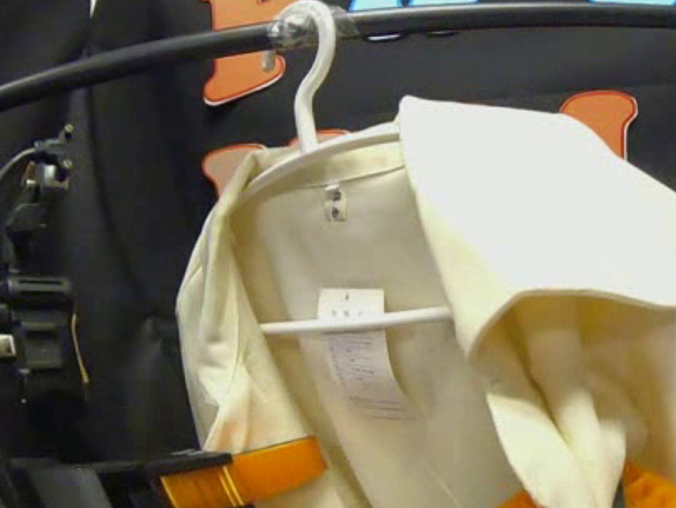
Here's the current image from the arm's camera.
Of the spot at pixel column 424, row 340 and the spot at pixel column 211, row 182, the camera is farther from the spot at pixel column 211, row 182.
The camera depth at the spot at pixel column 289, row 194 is 29.5 cm.
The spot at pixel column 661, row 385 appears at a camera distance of 14.2 cm.
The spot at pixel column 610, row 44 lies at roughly 78.5 cm from the camera.
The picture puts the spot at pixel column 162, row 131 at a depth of 116.0 cm.
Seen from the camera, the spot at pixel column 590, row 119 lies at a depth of 81.3 cm.
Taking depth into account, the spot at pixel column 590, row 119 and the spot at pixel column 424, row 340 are 76.0 cm apart.
